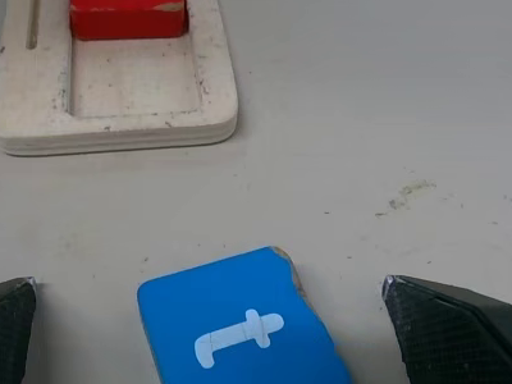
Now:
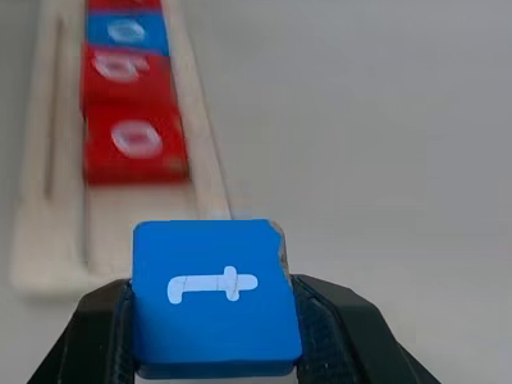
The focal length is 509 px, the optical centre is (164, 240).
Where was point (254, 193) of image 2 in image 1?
[259, 44]
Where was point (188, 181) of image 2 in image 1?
[187, 32]
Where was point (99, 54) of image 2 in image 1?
out of view
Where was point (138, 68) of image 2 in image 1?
out of view
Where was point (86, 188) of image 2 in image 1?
[73, 35]
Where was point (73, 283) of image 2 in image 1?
[57, 131]
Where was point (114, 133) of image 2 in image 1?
out of view
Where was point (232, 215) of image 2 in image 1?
[234, 65]
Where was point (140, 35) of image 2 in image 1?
out of view
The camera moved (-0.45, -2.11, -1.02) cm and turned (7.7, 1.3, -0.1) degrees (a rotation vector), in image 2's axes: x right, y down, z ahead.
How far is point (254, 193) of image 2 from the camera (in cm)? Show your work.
In image 1: (259, 44)
Lens distortion: small
Without the rotation = (259, 44) rotated by (-7.7, -1.3, 0.1) degrees = (244, 120)
Parallax in y = 120 - 193 = -73 px
Pixels from centre = 120 - 240 = -120 px
Depth = (focal length · move down - pixels from centre · move ahead) / parallax = (509 · (-2.11) - (-120) · (-1.02)) / (-73) = (-1073.99 - 122.4) / (-73) = -1196.39 / (-73) = 16.4 cm
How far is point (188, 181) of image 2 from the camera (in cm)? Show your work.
In image 1: (187, 32)
Lens distortion: small
Without the rotation = (187, 32) rotated by (-7.7, -1.3, 0.1) degrees = (175, 108)
Parallax in y = 108 - 181 = -73 px
Pixels from centre = 108 - 240 = -132 px
Depth = (focal length · move down - pixels from centre · move ahead) / parallax = (509 · (-2.11) - (-132) · (-1.02)) / (-73) = (-1073.99 - 134.64) / (-73) = -1208.63 / (-73) = 16.6 cm
